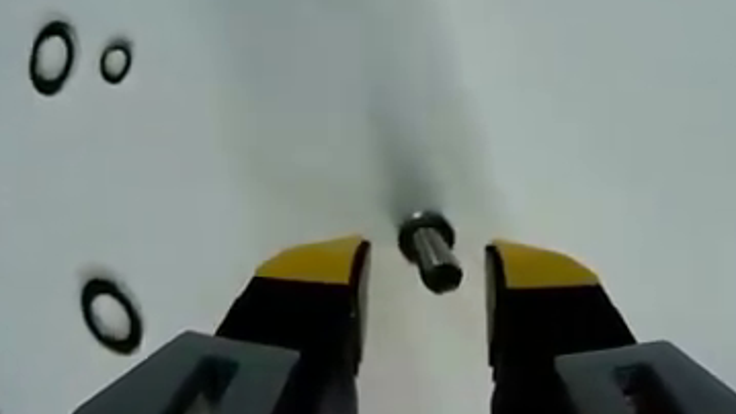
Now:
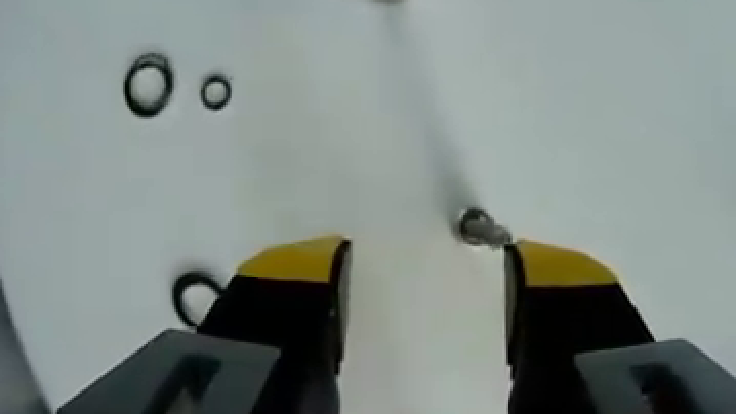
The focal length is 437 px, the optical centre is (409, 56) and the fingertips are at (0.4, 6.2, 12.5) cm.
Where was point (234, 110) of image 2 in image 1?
[136, 80]
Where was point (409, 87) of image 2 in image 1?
[344, 41]
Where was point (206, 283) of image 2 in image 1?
[111, 292]
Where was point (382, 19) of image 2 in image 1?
out of view
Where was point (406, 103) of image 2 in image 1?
[341, 62]
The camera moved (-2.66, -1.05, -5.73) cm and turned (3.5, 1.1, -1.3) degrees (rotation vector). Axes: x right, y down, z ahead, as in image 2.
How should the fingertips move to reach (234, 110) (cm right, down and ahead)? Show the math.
Same point in image 1: (136, 80)
Lens distortion: too large to triangulate
Depth ~ 20.7 cm
Right of the camera ~ -8.8 cm
Down from the camera ~ 2.7 cm
Offset = (right, down, depth) - fingertips = (-8.8, 2.7, 20.7) - (0.4, 6.2, 12.5) = (-9.2, -3.5, 8.2) cm
Would closing now pinch that exact spot? no
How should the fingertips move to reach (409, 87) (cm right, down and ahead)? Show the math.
Same point in image 1: (344, 41)
Lens distortion: small
Without the rotation = (344, 41) rotated by (-3.5, -1.1, 1.3) degrees = (335, 66)
Parallax in x = 335 - 409 = -74 px
Pixels from centre = 335 - 409 = -74 px
Depth = (focal length * move right - pixels from centre * move ahead) / parallax = (437 * (-2.66) - (-74) * (-5.73)) / (-74) = (-1162.42 - 424.02) / (-74) = -1586.44 / (-74) = 21.4 cm
Right of the camera = (x - centre x) * depth / focal length = (409 - 409) * 21.4 / 437 = 0.0 cm
Down from the camera = (y - centre y) * depth / focal length = (87 - 56) * 21.4 / 437 = 1.5 cm
Offset = (right, down, depth) - fingertips = (0.0, 1.5, 21.4) - (0.4, 6.2, 12.5) = (-0.4, -4.7, 8.9) cm
Would closing now pinch that exact spot? no
